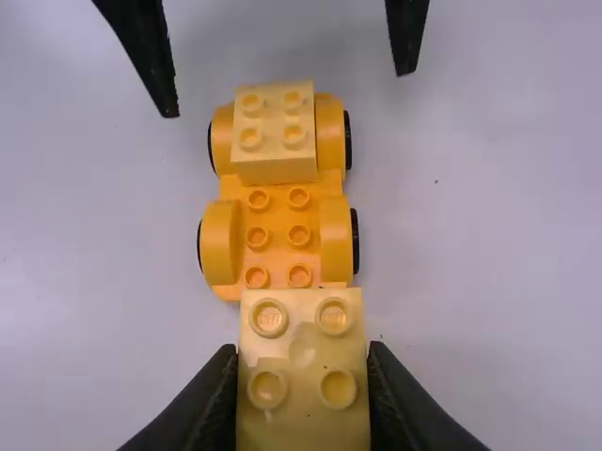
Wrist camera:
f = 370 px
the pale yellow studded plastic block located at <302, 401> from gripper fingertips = 0.011 m.
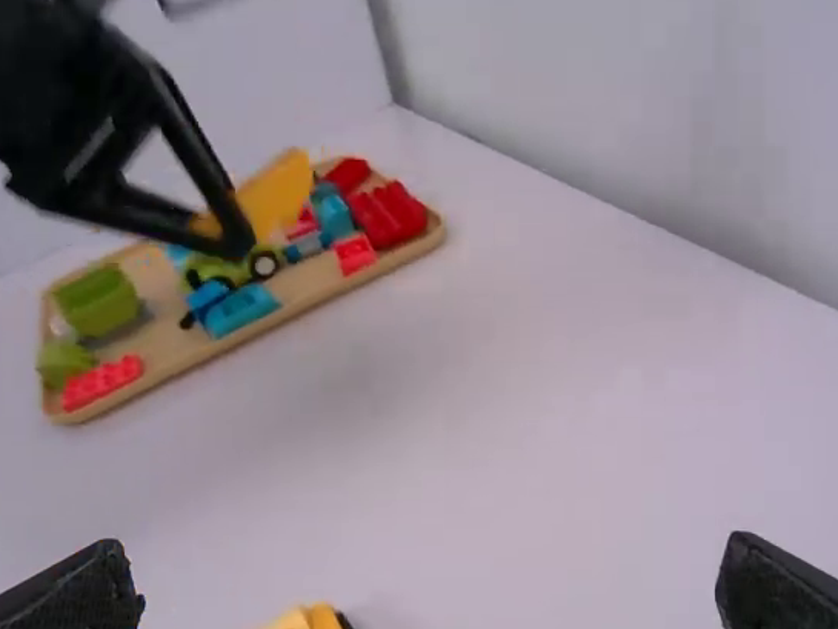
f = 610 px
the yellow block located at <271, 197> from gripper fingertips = 0.213 m.
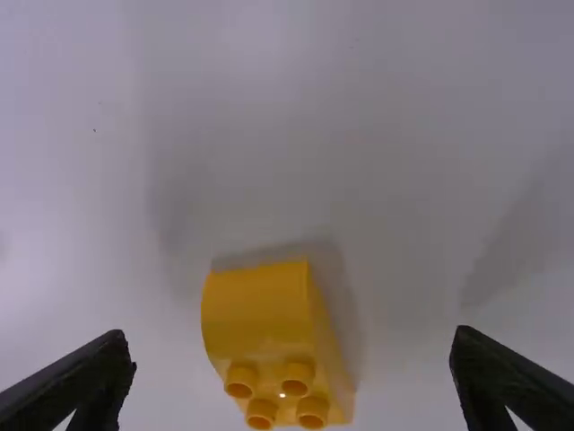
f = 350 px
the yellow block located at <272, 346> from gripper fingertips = 0.007 m.
